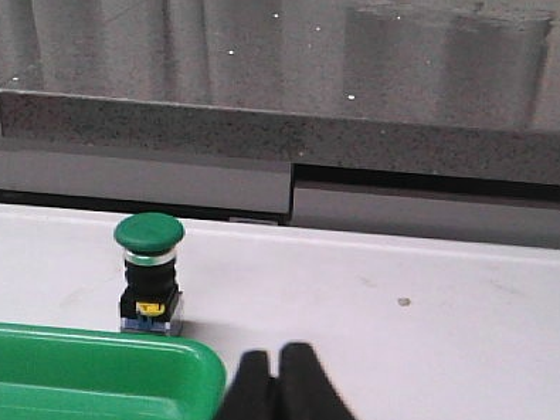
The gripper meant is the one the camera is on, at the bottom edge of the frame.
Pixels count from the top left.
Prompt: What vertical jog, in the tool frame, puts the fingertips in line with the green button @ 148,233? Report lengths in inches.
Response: 3.0 in down

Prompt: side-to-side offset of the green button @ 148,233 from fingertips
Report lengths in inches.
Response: 2.8 in left

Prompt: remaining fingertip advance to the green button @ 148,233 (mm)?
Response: 255 mm

